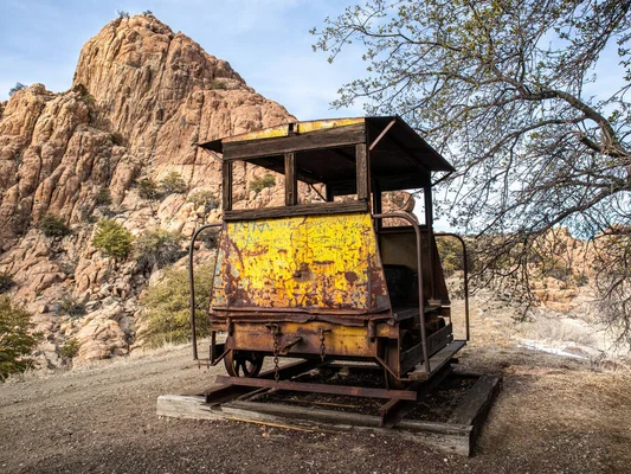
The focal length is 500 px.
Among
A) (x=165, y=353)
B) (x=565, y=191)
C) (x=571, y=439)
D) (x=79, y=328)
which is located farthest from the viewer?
(x=79, y=328)

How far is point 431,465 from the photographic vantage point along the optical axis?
13.5ft

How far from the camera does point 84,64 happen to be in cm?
6768

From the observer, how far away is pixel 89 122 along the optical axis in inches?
2353

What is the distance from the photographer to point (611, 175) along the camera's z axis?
5.25 meters

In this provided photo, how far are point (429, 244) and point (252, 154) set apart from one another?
2961 mm

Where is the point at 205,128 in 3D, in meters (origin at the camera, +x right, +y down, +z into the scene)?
(-13.43, -13.22, 61.12)

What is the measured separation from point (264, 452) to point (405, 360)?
1.59m

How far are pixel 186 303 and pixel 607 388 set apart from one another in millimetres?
20233

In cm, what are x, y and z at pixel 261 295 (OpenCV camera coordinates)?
(-59, 63, 541)

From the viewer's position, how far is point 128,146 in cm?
6080

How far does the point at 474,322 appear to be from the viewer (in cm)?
1425

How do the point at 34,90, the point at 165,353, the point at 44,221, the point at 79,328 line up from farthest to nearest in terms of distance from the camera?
the point at 34,90 > the point at 44,221 > the point at 79,328 > the point at 165,353

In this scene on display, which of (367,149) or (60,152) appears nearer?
(367,149)

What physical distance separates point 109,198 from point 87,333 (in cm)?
2724

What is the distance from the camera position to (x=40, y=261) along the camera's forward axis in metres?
46.3

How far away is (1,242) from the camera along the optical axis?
4882cm

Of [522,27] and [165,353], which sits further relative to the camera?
[165,353]

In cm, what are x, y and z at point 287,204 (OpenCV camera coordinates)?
(-31, -35, 540)

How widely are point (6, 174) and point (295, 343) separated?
57.5 metres

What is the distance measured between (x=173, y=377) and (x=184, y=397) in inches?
99.6

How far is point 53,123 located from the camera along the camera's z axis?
5565 cm

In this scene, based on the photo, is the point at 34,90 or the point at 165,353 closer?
the point at 165,353
